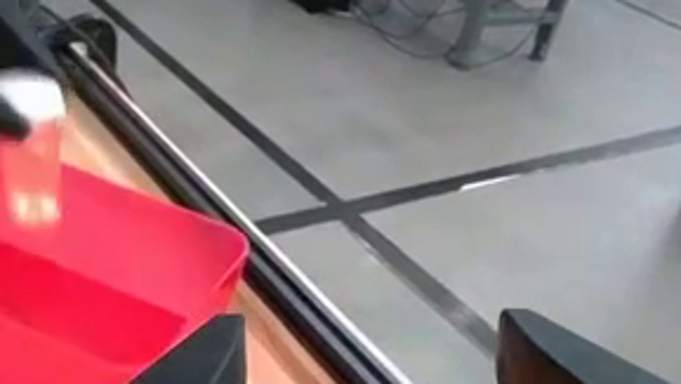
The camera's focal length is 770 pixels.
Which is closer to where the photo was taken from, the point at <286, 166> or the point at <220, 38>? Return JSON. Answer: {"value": "point at <286, 166>"}
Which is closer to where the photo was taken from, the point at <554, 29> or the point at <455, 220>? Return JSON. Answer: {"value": "point at <455, 220>"}
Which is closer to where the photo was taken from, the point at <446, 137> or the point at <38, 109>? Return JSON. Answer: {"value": "point at <38, 109>"}
